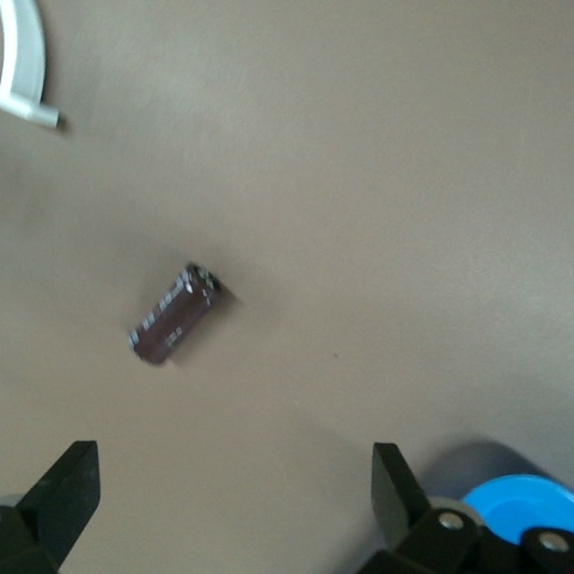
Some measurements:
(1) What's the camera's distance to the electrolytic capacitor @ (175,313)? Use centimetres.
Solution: Somewhere near 26.8cm.
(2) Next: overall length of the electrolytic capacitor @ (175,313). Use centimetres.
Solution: Roughly 6.5cm.
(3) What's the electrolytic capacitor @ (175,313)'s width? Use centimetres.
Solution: That'd be about 2.4cm.
